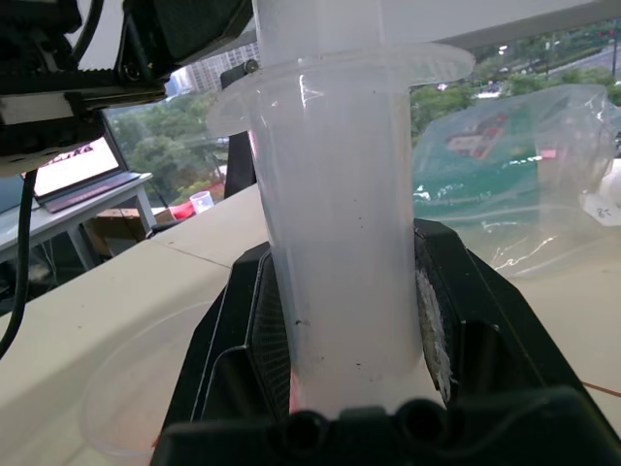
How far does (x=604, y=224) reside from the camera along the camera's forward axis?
28.7 centimetres

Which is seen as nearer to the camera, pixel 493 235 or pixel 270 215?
pixel 270 215

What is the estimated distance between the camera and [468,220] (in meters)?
0.336

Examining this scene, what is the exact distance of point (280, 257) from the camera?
82mm

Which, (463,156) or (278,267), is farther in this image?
(463,156)

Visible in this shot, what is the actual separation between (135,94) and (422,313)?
115 mm

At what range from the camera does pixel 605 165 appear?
0.307m

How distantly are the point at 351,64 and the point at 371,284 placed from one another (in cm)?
4.2

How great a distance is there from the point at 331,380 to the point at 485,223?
290 mm

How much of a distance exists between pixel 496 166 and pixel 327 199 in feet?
1.104

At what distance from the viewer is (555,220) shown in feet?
1.023

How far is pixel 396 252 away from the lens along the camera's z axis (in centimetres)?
7.8

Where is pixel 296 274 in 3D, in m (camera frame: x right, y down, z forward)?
(-0.002, 0.009, 0.080)

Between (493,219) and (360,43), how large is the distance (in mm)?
299

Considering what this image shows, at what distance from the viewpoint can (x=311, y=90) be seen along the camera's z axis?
0.070 meters

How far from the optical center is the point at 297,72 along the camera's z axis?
0.228 ft

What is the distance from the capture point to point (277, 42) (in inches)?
3.02

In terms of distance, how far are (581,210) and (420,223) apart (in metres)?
0.301

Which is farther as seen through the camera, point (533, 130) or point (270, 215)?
point (533, 130)

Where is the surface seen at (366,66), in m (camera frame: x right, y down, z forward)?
(0.011, -0.030, 0.069)

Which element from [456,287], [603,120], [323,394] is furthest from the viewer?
[603,120]

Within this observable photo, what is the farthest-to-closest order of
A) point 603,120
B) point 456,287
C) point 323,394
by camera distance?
point 603,120 → point 323,394 → point 456,287

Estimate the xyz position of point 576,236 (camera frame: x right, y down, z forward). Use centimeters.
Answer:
(22.0, 0.3, 30.6)
